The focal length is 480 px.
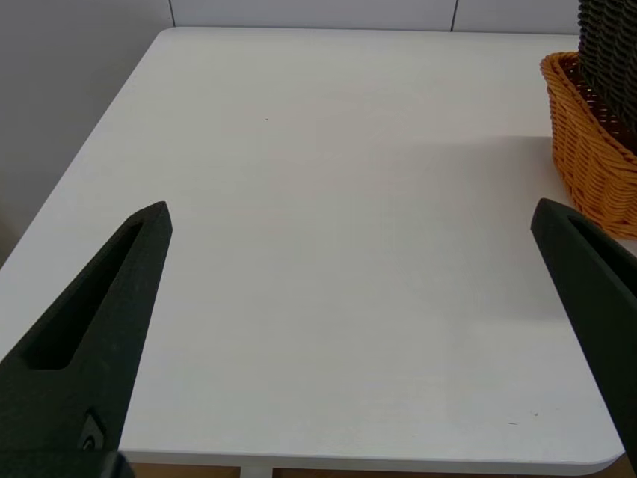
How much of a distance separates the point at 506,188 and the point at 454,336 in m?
0.181

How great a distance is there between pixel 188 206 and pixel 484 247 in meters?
0.249

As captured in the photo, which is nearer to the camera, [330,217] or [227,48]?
[330,217]

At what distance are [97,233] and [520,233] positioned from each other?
34.8 centimetres

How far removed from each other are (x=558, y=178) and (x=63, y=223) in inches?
17.53

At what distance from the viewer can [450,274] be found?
0.369 m

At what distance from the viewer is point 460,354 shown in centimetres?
31.8

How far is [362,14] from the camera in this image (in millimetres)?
667

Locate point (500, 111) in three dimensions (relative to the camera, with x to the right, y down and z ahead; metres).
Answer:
(0.206, -0.144, 0.540)

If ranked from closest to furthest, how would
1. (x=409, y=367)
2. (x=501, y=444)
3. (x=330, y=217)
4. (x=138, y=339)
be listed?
(x=138, y=339), (x=501, y=444), (x=409, y=367), (x=330, y=217)

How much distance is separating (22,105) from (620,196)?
826mm

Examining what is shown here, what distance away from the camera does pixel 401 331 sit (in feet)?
1.086

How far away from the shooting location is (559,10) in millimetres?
664

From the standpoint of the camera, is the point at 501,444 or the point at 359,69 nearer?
the point at 501,444

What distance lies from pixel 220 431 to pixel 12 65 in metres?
0.697

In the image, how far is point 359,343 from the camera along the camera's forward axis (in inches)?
12.72

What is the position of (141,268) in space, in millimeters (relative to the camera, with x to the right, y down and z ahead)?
(-35, 6, 96)

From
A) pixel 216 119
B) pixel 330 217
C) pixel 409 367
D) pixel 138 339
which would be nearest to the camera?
pixel 138 339

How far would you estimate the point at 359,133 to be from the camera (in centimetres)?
49.9

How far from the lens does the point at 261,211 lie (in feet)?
1.355

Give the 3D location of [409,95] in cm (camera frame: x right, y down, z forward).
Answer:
(10.6, -16.7, 55.8)

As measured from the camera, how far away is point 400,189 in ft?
1.437

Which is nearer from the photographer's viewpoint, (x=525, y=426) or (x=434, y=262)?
(x=525, y=426)
